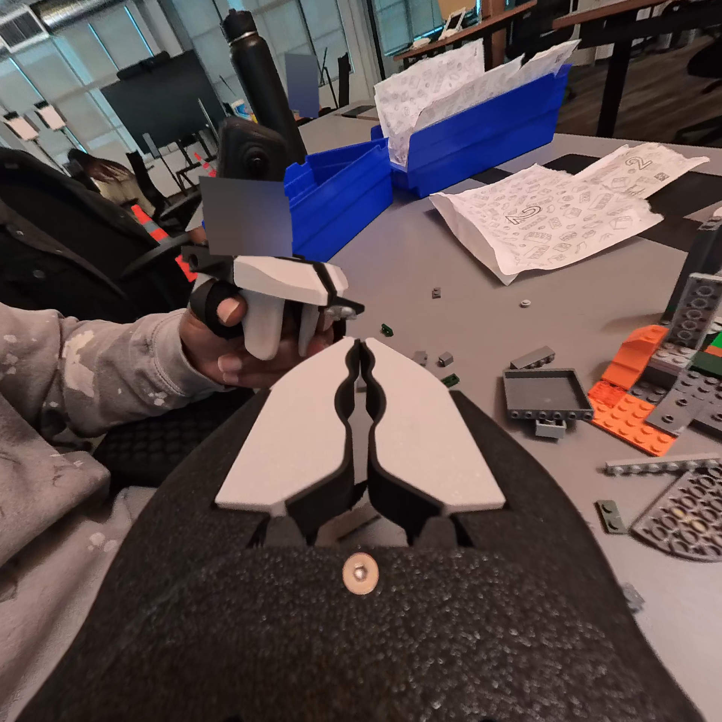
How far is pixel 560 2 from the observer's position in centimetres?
272.0

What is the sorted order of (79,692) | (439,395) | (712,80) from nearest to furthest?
(79,692) → (439,395) → (712,80)

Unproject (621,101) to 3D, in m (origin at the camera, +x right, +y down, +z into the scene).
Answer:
(2.235, -2.222, 2.596)

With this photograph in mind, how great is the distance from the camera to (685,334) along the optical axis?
0.611 feet

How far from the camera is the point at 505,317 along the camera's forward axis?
289mm

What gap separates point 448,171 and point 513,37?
3.769 meters

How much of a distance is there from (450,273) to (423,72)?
460mm

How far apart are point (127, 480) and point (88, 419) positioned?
3.09 inches

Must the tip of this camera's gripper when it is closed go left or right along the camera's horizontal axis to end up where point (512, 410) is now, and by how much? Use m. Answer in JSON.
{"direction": "right", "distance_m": 0.101}

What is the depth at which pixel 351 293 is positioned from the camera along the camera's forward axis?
403 mm

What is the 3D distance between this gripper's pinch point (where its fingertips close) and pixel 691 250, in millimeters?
231

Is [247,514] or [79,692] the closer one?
[79,692]

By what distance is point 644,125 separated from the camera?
2.131 m

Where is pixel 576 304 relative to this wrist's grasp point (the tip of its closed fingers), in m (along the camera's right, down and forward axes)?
(0.195, -0.043, 0.130)

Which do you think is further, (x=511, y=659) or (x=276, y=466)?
(x=276, y=466)

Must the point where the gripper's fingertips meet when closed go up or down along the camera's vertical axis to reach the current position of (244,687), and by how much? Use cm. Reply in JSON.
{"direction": "down", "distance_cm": 5.0}

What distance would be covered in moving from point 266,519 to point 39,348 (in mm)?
362

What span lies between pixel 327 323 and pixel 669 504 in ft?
0.677

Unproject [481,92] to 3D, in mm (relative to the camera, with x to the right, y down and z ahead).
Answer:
(181, -406, 457)

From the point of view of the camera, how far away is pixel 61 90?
445.1 cm

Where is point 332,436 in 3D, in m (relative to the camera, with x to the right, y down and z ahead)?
(-0.007, 0.020, 0.079)

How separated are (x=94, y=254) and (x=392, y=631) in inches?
46.81

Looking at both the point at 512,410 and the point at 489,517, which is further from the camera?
the point at 512,410

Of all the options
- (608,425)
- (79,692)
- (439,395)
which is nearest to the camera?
(79,692)

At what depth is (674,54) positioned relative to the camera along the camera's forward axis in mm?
3049

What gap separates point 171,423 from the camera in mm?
296

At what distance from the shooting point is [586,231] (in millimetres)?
324
